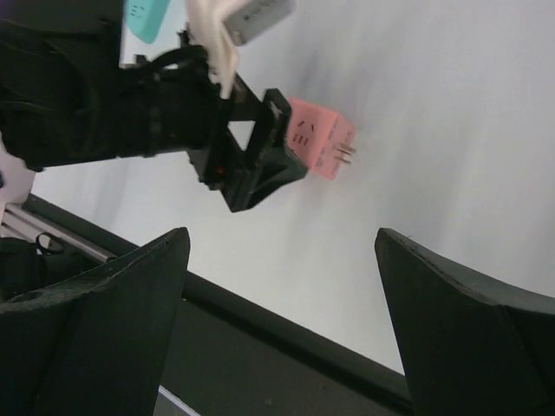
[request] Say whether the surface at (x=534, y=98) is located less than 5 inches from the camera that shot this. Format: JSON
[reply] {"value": false}
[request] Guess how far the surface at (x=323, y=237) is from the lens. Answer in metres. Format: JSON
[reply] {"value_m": 0.369}
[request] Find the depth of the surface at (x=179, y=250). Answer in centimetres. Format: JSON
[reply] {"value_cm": 14.2}
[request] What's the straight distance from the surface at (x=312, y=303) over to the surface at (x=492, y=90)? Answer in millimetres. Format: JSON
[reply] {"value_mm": 270}
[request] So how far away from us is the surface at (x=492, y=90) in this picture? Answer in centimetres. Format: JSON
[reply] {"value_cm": 30.8}
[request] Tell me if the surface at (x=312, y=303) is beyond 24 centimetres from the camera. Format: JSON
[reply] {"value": true}
